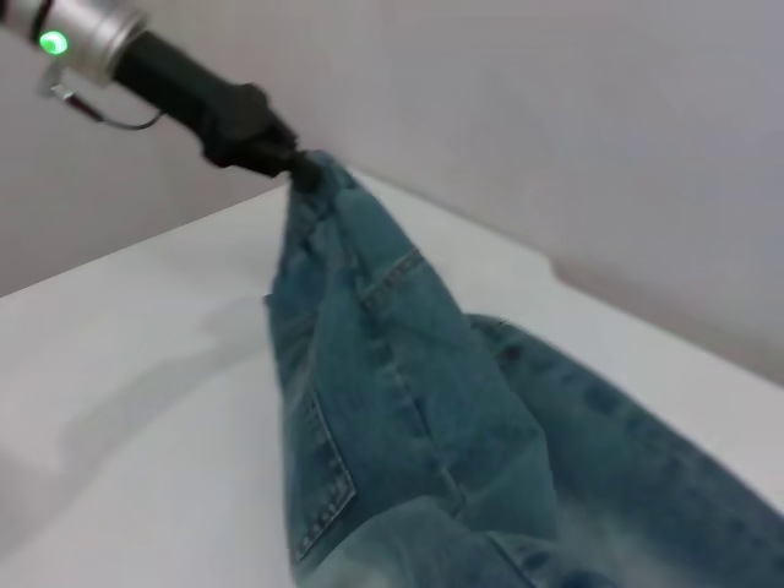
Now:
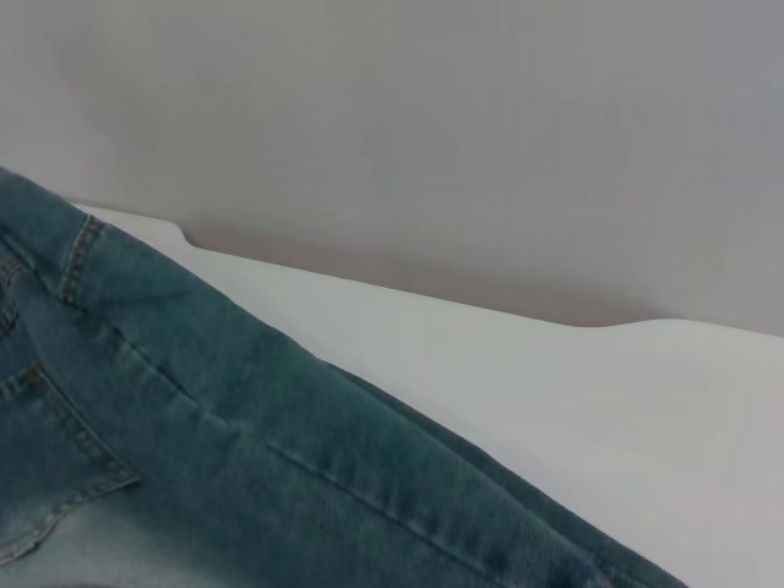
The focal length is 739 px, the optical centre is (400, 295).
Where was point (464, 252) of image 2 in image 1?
out of view
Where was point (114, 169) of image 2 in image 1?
[508, 202]
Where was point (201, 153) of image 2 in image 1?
[598, 211]
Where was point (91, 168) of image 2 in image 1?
[487, 196]
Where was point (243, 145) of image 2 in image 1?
[643, 214]
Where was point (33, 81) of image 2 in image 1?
[466, 120]
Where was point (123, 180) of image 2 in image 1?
[512, 213]
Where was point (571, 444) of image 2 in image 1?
out of view
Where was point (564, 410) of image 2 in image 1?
out of view
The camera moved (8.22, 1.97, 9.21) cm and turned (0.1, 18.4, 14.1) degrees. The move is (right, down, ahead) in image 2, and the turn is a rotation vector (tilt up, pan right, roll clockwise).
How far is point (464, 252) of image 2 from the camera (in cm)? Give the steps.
Same point in image 1: out of view, so can't triangulate
Depth by eye: about 44.7 cm
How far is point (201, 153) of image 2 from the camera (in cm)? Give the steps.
Same point in image 1: (598, 211)
Lens distortion: small
Corrected for the turn = (598, 211) rotated by (-0.1, -18.4, -14.1) degrees = (333, 199)
Shift in x = 333 - 201 = 132 px
Pixels from centre = 333 - 400 = -67 px
Depth = (focal length * move right - pixels from centre * move ahead) / shift = (739 * 8.22 - (-67) * 9.21) / 132 = (6074.58 - (-617.07)) / 132 = 6691.65 / 132 = 50.7 cm
